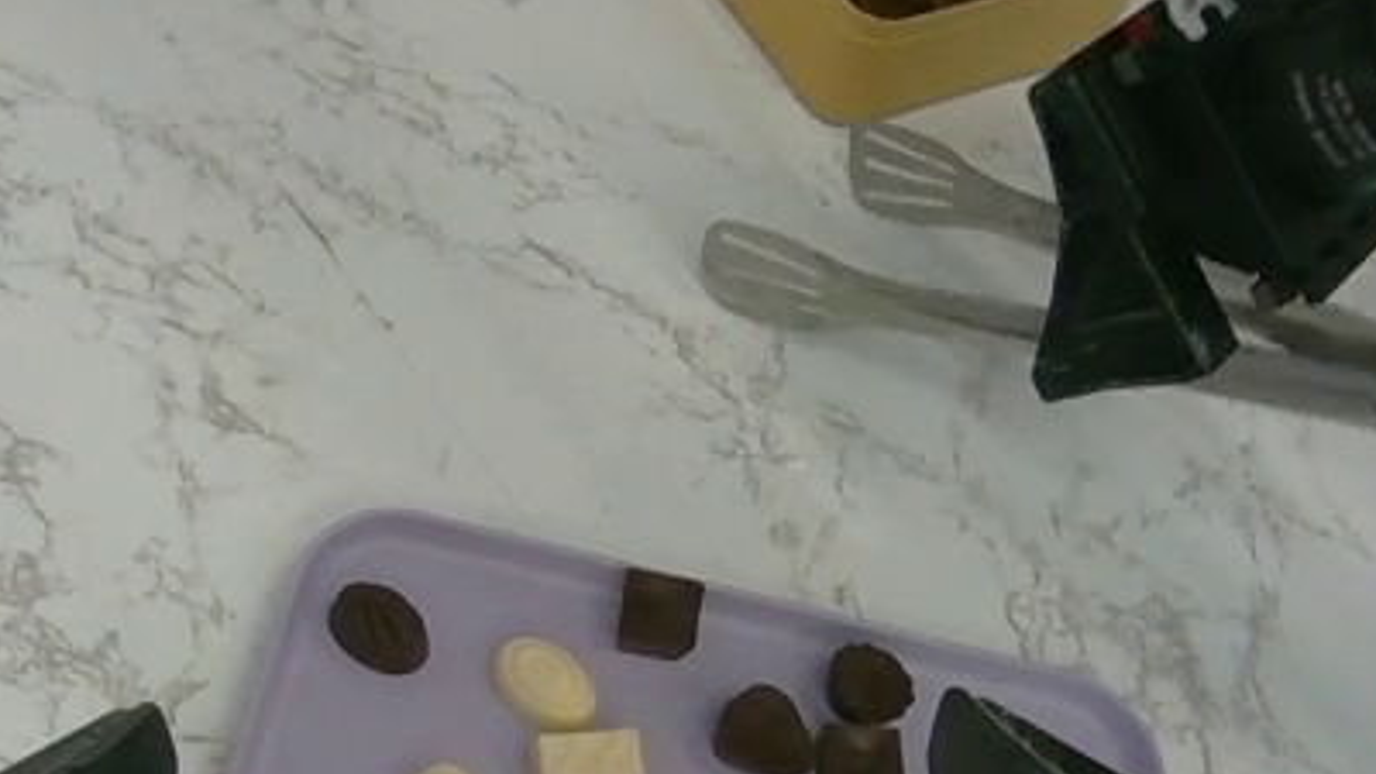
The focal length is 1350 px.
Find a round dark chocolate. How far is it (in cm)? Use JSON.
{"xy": [376, 624], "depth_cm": 44.5}
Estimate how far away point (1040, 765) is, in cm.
11.8
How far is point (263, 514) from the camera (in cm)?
47.5
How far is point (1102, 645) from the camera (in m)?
0.502
